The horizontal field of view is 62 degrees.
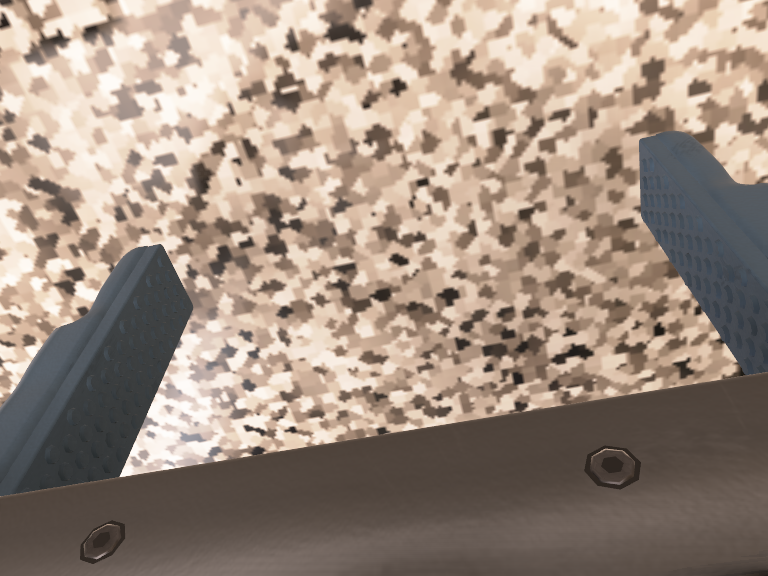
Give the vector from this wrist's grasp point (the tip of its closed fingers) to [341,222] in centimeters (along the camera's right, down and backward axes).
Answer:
(-1.5, -0.5, -3.0)

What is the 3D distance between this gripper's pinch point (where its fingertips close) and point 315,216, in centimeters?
3.7

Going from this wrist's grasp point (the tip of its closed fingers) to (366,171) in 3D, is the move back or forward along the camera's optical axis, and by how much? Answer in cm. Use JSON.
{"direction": "forward", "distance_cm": 2.2}

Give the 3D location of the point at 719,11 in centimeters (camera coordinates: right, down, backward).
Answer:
(7.8, -6.5, -15.0)

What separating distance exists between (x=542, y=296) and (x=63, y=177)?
141 millimetres

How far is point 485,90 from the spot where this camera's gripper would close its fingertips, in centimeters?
4.3

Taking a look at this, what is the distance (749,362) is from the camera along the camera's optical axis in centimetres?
10.1

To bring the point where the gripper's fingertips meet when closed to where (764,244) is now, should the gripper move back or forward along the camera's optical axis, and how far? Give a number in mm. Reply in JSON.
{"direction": "back", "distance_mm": 54}

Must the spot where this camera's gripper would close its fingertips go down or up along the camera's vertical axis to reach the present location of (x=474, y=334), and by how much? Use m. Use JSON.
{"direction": "down", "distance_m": 0.028}

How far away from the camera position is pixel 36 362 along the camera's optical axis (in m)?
0.122

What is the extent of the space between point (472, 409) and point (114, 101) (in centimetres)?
14.5

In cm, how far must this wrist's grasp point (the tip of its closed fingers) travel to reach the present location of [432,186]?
2.9

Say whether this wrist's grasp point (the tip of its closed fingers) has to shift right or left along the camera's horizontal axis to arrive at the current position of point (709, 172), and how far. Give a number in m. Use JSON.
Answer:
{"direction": "right", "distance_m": 0.057}

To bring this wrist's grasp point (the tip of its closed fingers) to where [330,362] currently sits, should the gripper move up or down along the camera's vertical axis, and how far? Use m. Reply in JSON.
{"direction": "down", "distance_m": 0.038}

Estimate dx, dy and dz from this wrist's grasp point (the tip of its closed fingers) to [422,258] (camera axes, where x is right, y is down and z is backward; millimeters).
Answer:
(8, 5, -36)

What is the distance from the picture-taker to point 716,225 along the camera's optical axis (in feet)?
0.347

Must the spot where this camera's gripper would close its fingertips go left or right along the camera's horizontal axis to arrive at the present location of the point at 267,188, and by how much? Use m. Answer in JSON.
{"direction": "left", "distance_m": 0.035}

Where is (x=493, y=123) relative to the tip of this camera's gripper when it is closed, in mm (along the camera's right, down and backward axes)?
(25, -29, -14)

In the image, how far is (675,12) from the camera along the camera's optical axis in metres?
0.151
